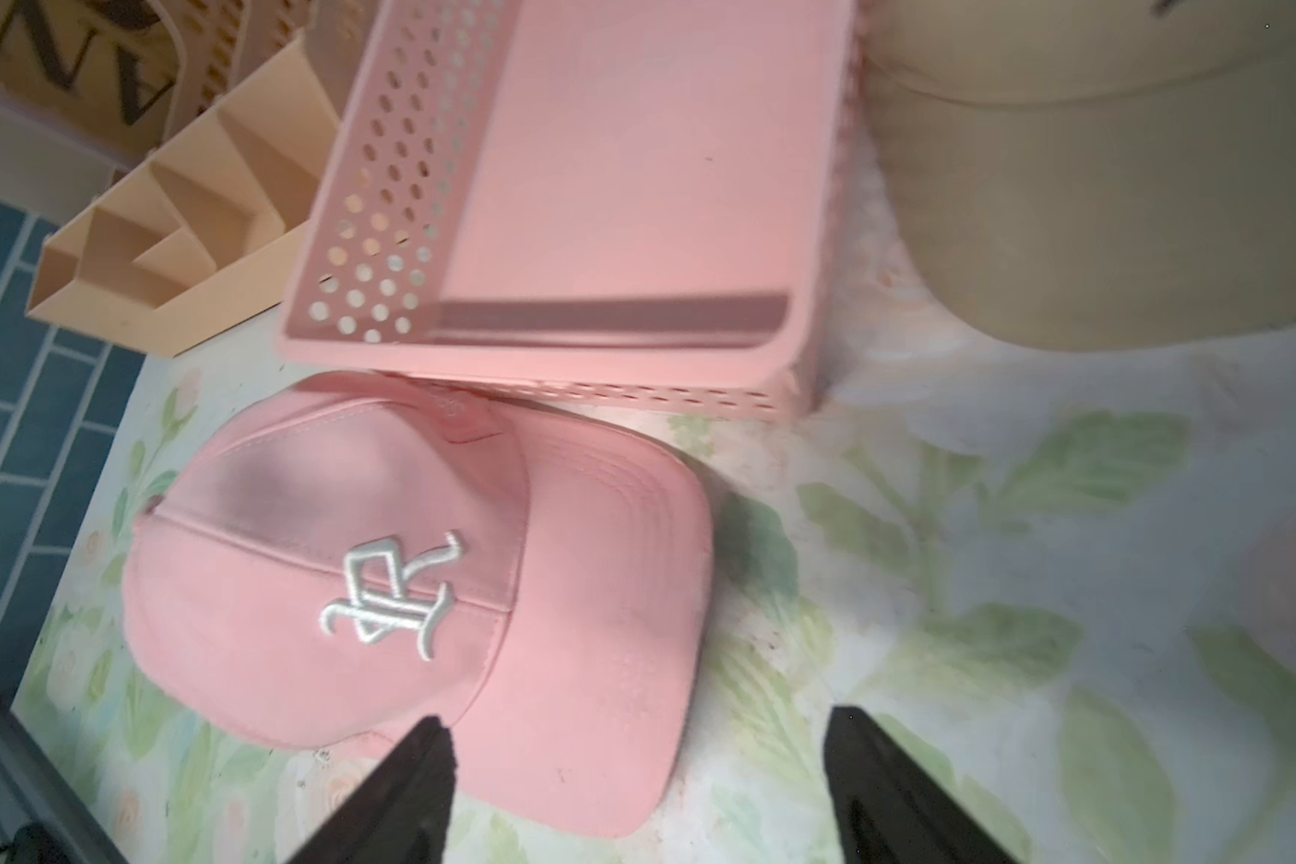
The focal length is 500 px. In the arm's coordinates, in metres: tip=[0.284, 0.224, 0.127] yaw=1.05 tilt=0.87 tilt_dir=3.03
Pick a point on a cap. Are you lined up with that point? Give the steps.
Cap: at (369, 577)
Spot straight below the gripper: (759, 674)
Offset right in the image ≈ -0.117 m
Offset up in the image ≈ 0.032 m
Image right, in the arm's axes = (cos(yaw), sin(yaw)) = (cos(1.05), sin(1.05)) = (0.498, 0.867)
Image up, in the arm's axes = (-sin(yaw), cos(yaw)) = (-0.867, 0.498)
Move = offset right * image right + offset up * image up = -0.117 * (0.498, 0.867) + 0.032 * (-0.867, 0.498) = (-0.086, -0.086) m
Goal = tip + move = (0.284, 0.224) + (-0.086, -0.086) = (0.198, 0.138) m
Length of the move = sqrt((-0.086)^2 + (-0.086)^2) = 0.122 m
Lined up (within 0.02 m)? 0.122 >= 0.02, so no
